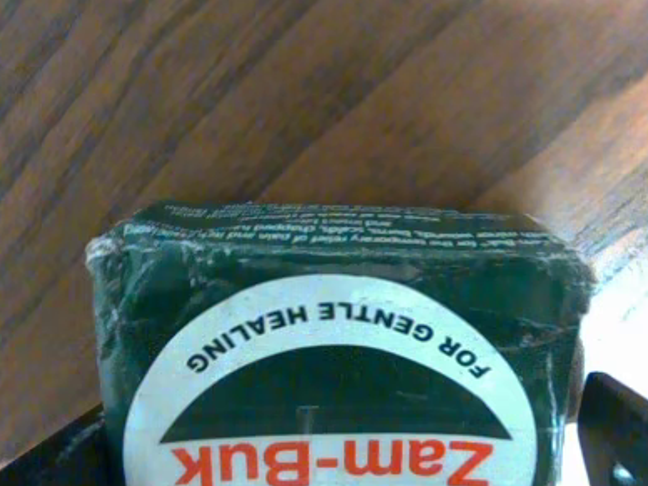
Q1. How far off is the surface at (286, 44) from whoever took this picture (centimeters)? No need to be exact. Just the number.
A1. 8

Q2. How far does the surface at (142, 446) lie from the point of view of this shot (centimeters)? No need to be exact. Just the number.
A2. 7

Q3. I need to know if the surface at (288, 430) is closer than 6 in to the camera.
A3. yes

